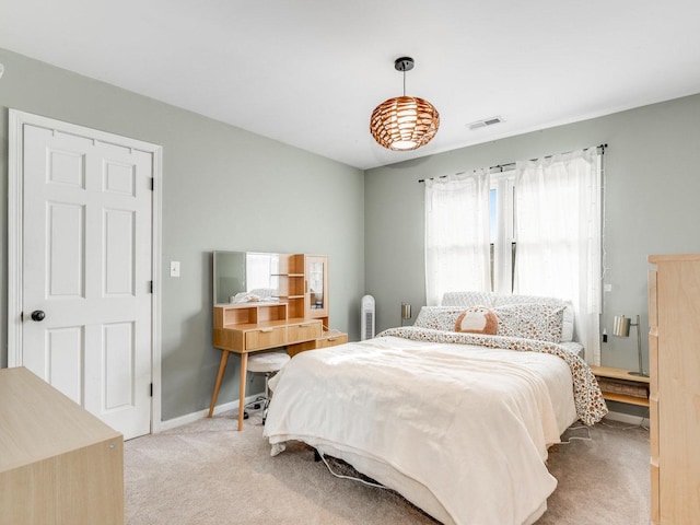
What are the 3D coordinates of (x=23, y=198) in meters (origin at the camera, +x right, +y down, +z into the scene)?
(-2.05, -0.40, 2.48)

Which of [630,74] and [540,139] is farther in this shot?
[540,139]

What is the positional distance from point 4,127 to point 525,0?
3097mm

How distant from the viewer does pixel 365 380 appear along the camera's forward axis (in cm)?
220

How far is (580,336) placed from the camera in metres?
3.48

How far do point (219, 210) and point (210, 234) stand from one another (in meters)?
0.24

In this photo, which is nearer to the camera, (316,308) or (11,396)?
(11,396)

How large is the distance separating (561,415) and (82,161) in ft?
11.7

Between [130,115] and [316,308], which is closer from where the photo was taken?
[130,115]

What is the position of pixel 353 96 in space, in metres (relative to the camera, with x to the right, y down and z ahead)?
(0.03, -1.31, 3.11)

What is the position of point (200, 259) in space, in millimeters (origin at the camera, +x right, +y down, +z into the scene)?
(-1303, -24, 3436)

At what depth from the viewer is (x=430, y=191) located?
4520mm

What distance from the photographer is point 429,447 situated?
182 cm

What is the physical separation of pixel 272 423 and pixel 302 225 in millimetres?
2346

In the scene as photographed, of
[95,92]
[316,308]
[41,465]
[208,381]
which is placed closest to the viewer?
[41,465]

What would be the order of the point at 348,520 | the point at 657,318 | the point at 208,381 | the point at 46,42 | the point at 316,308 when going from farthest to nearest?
1. the point at 316,308
2. the point at 208,381
3. the point at 46,42
4. the point at 348,520
5. the point at 657,318

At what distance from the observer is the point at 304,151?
4426 millimetres

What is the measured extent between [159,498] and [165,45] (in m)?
2.63

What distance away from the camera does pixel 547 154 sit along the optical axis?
3754 millimetres

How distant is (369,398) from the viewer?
6.95 feet

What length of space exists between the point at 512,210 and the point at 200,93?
307 centimetres

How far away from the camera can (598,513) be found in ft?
6.48

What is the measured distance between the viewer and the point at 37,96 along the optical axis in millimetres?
2562
